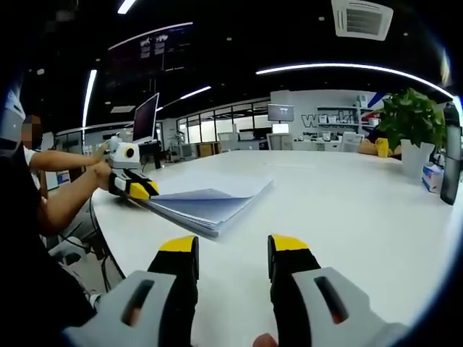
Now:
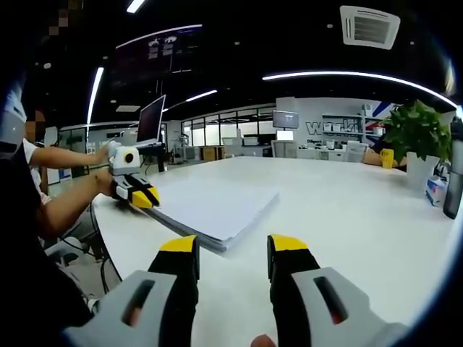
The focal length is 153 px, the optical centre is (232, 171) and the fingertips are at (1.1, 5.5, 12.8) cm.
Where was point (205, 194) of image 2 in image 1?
[201, 185]
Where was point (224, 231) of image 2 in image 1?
[217, 217]
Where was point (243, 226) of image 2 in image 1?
[237, 210]
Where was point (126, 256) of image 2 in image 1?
[127, 251]
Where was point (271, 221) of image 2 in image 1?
[267, 209]
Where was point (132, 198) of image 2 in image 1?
[130, 189]
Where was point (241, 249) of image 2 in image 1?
[236, 234]
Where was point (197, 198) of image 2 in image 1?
[192, 189]
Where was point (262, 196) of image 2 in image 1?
[258, 184]
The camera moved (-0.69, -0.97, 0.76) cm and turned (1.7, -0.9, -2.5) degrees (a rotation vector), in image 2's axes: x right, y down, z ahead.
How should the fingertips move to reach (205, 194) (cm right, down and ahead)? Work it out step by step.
In image 1: (201, 185)
Lens distortion: small
Without the rotation = (201, 185) rotated by (-1.7, 0.9, 2.5) degrees = (203, 188)
Shift in y = 188 - 194 = -6 px, too small to triangulate
Depth ~ 35.0 cm
Right of the camera = (x - centre x) * depth / focal length = (205 - 232) * 35.0 / 153 = -6.2 cm
Down from the camera = (y - centre y) * depth / focal length = (194 - 171) * 35.0 / 153 = 5.3 cm
From the fingertips = (right, down, depth) - fingertips = (-6.2, 5.3, 35.0) - (1.1, 5.5, 12.8) = (-7.3, -0.2, 22.2) cm
Between the fingers? no
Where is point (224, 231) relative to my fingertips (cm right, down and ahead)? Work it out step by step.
In image 1: (217, 217)
Lens distortion: small
Without the rotation = (217, 217) rotated by (-1.7, 0.9, 2.5) degrees = (217, 221)
Shift in y = 221 - 231 = -10 px
Pixels from centre = 221 - 171 = 50 px
Depth = (focal length * move down - pixels from centre * move ahead) / shift = (153 * (-0.97) - 50 * 0.76) / (-10) = (-148.41 - 38) / (-10) = -186.41 / (-10) = 18.6 cm
Right of the camera ~ -1.0 cm
Down from the camera ~ 7.8 cm
From the fingertips = (right, down, depth) - fingertips = (-1.0, 7.8, 18.6) - (1.1, 5.5, 12.8) = (-2.1, 2.3, 5.8) cm
Between the fingers? no
